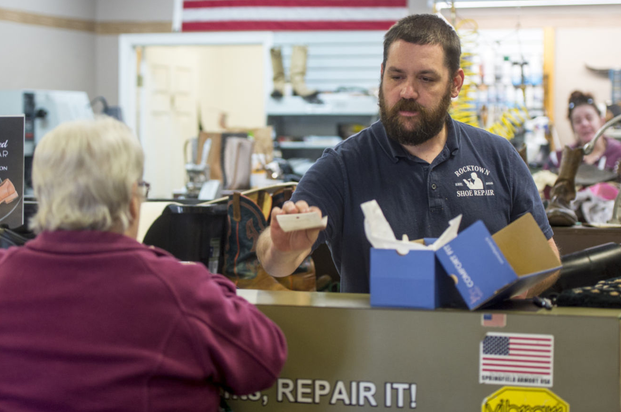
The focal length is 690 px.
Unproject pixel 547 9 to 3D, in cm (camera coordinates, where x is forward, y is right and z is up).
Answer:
(716, 247, 205)

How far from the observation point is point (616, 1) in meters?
6.30

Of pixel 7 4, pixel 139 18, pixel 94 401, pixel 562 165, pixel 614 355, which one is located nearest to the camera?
pixel 94 401

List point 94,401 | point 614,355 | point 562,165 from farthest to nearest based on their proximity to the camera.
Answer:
point 562,165 → point 614,355 → point 94,401

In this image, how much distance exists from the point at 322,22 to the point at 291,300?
6283 millimetres

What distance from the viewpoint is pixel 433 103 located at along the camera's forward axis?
1.85m

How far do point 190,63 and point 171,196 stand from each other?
5.94ft

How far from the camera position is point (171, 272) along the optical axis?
1.10m

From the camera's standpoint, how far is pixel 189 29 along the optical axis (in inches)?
303

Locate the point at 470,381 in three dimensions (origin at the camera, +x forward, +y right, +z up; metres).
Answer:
(1.35, 0.31, -0.34)

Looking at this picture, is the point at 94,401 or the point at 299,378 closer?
the point at 94,401

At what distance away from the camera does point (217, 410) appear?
1.29 m

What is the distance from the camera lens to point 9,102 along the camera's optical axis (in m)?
5.70

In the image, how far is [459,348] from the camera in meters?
1.34

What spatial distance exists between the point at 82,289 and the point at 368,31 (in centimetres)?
664

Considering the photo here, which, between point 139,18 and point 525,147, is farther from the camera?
point 139,18

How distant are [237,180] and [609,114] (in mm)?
3647

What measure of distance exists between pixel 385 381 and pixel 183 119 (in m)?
7.53

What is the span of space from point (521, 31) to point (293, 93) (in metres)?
2.49

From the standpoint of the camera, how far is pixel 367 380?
4.51ft

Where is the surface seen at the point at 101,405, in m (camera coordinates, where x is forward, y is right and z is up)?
(1.07, -0.32, -0.30)

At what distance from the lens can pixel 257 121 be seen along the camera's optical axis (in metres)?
10.1
